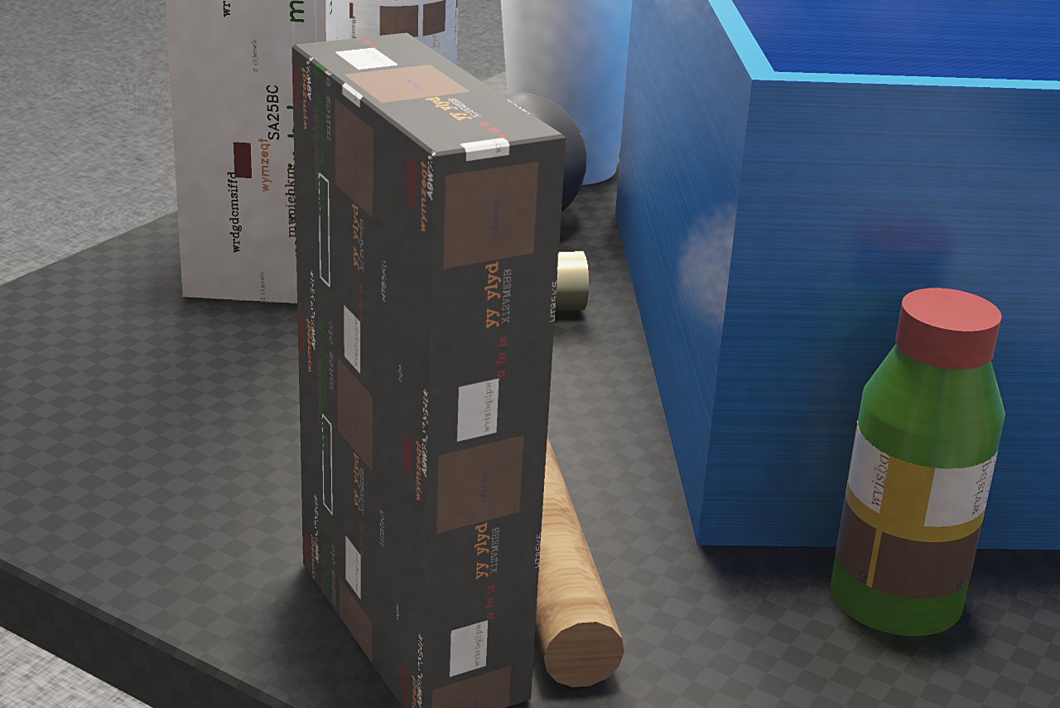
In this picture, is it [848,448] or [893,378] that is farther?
[848,448]

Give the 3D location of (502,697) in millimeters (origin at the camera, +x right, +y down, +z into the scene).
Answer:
(-8, 103, 471)

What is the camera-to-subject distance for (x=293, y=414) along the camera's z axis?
0.623 m

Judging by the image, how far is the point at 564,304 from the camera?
27.79 inches

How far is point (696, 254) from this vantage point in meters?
0.569

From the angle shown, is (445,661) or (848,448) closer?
(445,661)

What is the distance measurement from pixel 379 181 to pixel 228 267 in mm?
306

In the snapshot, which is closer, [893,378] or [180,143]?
[893,378]

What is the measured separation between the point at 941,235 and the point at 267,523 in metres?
0.250

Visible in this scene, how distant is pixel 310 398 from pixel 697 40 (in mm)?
201

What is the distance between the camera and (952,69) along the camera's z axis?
78.5 cm

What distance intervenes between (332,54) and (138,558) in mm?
193

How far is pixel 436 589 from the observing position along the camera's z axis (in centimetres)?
44.0

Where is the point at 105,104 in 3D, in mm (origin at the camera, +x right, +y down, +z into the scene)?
(-928, -544, 3451)

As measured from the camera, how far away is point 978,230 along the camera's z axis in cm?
50.5

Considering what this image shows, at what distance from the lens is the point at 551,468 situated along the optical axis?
552mm

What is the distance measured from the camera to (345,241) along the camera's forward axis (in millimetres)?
441
